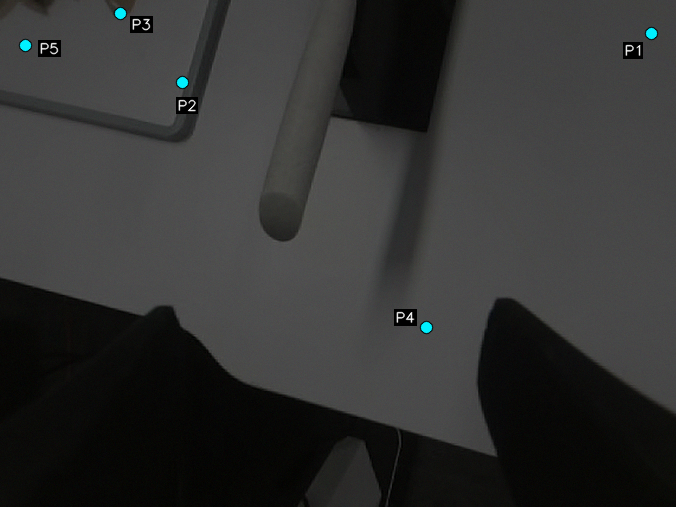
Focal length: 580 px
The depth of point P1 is 14.1 in.
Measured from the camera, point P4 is 14.4 in away.
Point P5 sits 16.7 in from the camera.
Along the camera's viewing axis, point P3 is 16.3 in out.
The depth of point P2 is 15.8 in.
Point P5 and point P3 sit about 3.0 in from each other.
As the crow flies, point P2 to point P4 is 9.2 in.
